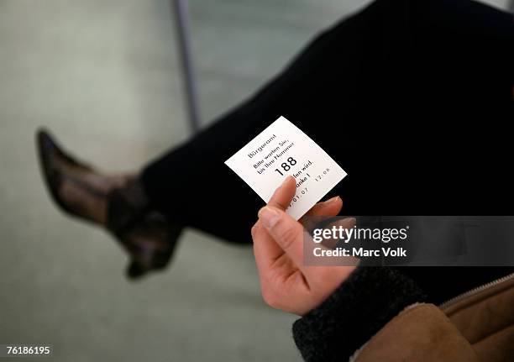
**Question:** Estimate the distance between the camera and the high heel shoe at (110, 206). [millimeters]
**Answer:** 982 millimetres

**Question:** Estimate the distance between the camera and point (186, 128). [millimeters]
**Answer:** 1210 millimetres

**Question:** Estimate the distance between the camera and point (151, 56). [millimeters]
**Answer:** 1314 millimetres

